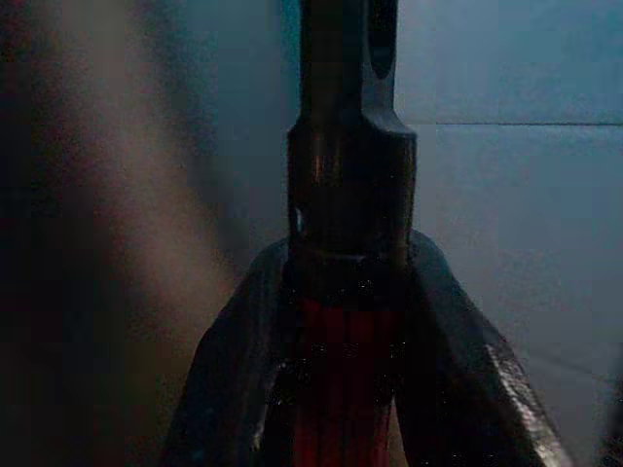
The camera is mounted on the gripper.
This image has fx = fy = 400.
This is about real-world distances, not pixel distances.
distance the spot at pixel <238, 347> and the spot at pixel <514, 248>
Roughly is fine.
370mm.
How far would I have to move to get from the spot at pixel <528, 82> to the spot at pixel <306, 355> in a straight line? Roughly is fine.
317mm.
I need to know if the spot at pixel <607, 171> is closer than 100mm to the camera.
No.
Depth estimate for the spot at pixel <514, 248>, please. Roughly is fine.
373mm.
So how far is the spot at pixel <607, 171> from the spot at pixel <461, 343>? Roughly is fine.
310mm.
